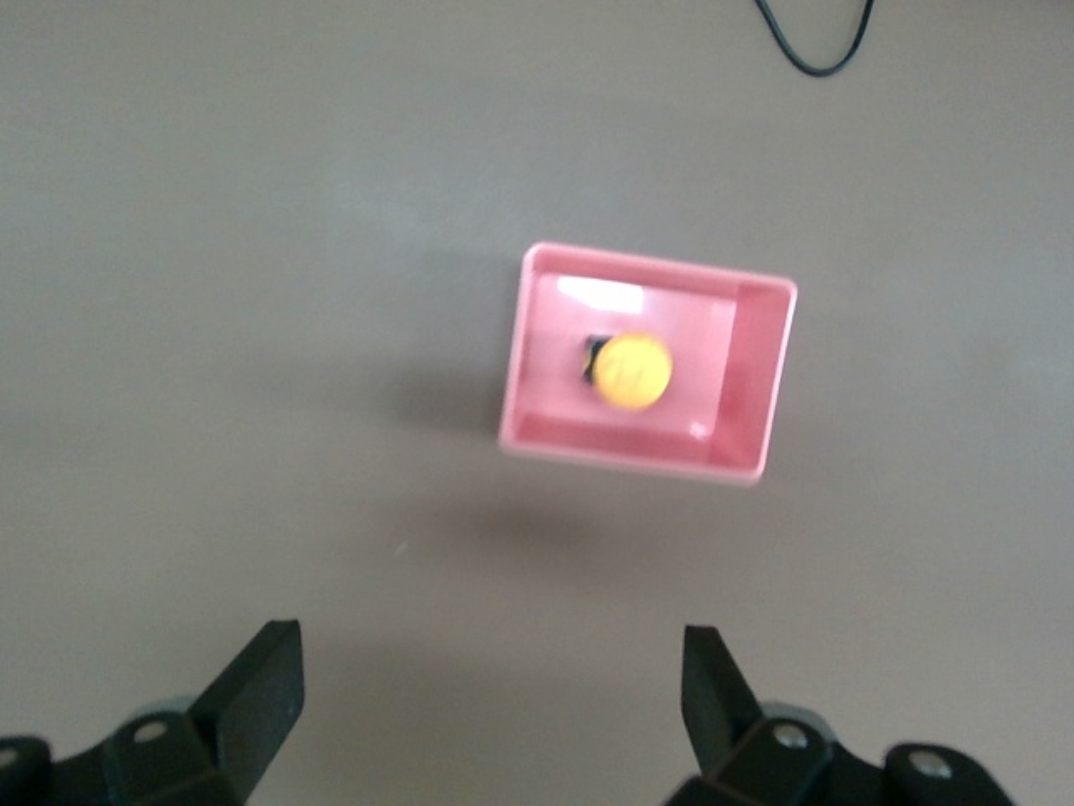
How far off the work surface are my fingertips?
0.258 meters.
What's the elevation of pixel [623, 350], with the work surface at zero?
0.086 meters.
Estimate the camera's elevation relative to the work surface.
0.413 meters.
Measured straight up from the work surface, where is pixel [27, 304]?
0.000 meters.
